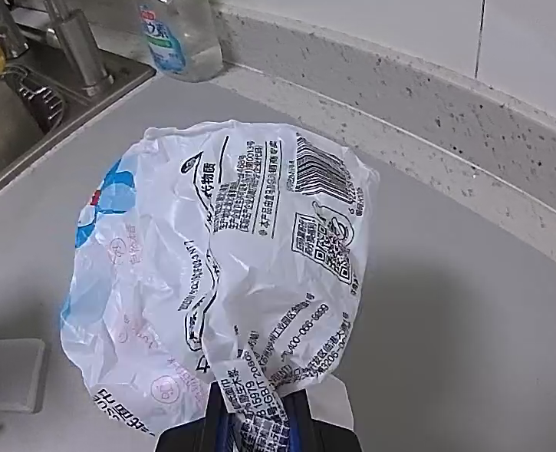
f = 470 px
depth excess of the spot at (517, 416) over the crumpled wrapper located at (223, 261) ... 3.7 inches.
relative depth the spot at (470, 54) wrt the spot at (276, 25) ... -3.9 inches.
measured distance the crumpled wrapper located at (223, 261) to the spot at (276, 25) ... 12.4 inches.
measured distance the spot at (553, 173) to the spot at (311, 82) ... 8.2 inches.
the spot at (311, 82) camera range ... 15.2 inches.
